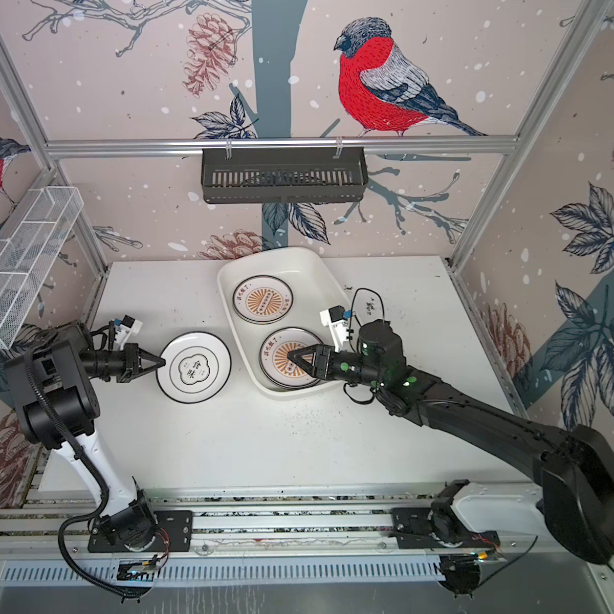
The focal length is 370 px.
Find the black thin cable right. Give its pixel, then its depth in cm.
(523, 556), 71.3 cm
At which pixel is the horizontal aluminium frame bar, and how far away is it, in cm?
(477, 146), 94.1 cm
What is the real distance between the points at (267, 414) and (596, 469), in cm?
61.3
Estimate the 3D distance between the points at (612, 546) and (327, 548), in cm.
46.9
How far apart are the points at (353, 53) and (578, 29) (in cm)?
44.1
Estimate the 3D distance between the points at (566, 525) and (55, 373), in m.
0.697
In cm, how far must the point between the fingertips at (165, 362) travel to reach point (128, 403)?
12.4
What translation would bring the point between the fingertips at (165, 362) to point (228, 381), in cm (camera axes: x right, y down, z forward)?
15.7, 3.6, -4.0
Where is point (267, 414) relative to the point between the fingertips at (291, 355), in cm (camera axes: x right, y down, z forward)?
-4.8, 16.4, 12.4
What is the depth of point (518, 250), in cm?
95.5
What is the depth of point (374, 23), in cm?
78.0
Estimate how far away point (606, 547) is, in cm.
40.5
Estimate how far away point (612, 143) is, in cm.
68.2
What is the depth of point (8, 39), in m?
0.782
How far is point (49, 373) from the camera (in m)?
0.566
